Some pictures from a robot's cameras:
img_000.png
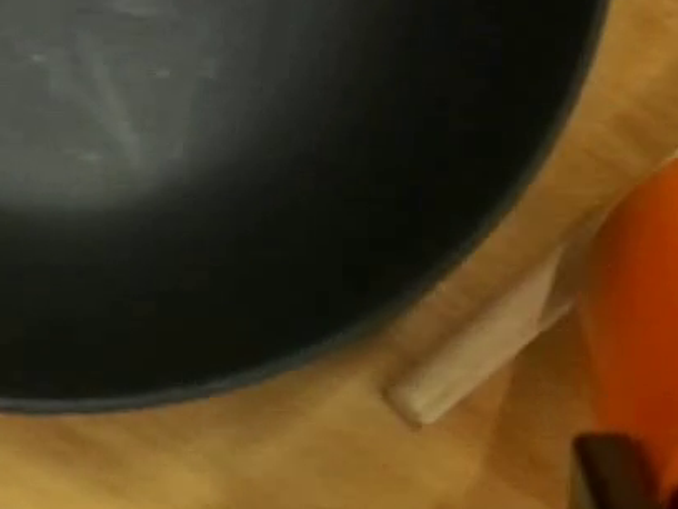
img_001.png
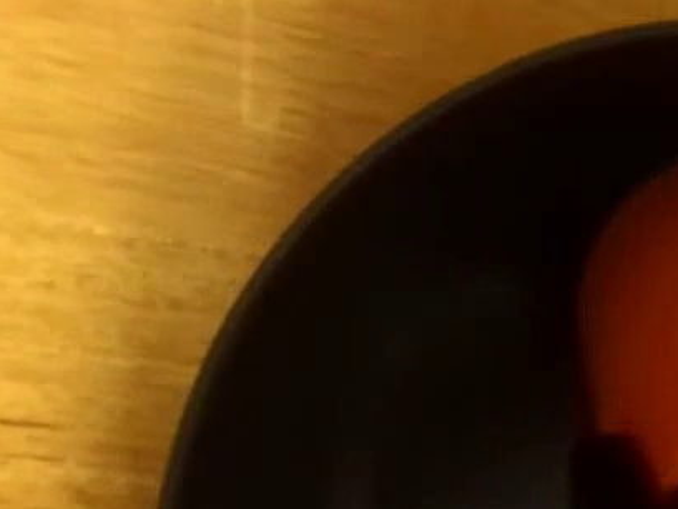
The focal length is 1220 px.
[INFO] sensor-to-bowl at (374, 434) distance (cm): 22.8
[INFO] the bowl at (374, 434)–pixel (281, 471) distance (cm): 2.4
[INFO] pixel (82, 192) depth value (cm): 22.8
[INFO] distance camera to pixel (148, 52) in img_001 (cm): 22.9
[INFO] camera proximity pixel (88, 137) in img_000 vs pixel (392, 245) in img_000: pixel (392, 245) in img_000
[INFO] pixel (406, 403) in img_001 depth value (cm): 23.0
